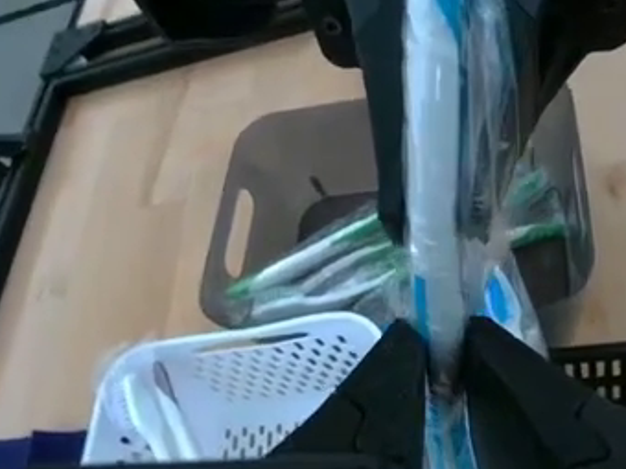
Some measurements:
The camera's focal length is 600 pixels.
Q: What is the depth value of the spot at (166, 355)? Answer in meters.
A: Maybe 0.302 m.
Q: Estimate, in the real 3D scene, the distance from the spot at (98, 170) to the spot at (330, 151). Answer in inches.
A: The distance is about 9.5 in.
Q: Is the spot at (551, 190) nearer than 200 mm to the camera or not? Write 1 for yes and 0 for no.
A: 0
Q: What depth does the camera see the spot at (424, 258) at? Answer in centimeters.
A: Roughly 9.0 cm.
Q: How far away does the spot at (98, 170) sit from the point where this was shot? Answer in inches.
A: Close to 20.8 in.
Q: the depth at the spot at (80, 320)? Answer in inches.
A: Roughly 17.7 in from the viewpoint.
